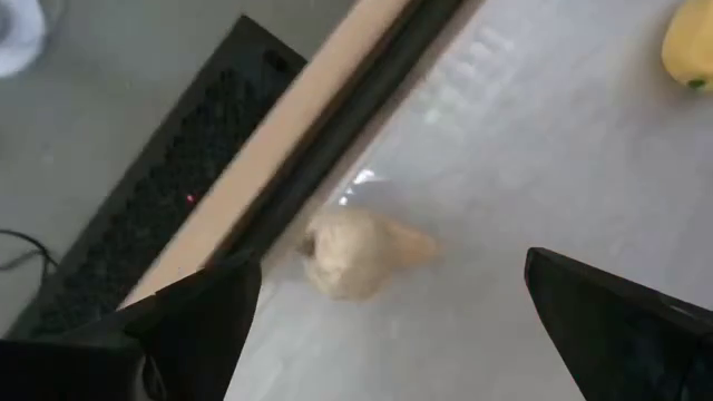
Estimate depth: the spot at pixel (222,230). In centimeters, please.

17.6 centimeters

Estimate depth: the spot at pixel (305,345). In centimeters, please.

19.4 centimeters

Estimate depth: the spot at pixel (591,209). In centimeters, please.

18.8 centimeters

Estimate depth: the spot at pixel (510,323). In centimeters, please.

19.1 centimeters

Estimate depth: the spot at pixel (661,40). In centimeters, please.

18.5 centimeters

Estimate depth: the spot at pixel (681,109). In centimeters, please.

18.6 centimeters

